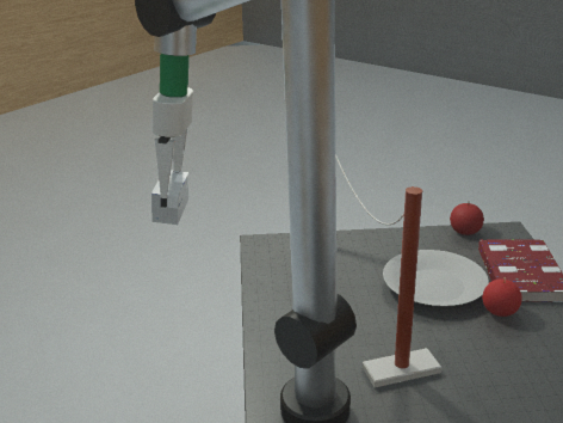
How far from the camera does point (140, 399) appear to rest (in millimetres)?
2093

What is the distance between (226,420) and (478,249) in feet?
2.949

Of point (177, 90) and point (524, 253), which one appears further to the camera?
point (524, 253)

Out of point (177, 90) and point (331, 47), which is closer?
point (331, 47)

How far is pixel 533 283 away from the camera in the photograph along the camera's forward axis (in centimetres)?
137.6

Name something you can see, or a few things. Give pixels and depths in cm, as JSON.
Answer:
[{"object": "plate", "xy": [440, 277], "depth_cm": 143.8}, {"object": "box", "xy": [173, 200], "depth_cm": 114.1}, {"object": "book", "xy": [526, 269], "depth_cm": 142.3}]

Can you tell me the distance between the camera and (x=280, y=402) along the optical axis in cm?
109.4

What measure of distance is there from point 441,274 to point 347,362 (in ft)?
1.120

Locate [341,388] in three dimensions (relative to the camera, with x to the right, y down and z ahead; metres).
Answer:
(0.093, 0.273, 1.107)

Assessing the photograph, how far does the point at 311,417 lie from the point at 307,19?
572 mm

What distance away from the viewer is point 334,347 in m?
1.023

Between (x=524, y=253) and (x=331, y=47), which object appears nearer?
(x=331, y=47)

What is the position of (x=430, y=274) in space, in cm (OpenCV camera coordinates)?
(30.1, 12.7, 145.1)

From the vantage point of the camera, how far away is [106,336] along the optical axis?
2.365 m

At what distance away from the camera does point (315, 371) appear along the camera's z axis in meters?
1.039

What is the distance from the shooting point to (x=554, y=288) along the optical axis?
136.0 cm

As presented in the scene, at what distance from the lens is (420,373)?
3.844ft

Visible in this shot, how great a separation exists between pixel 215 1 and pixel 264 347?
0.604m
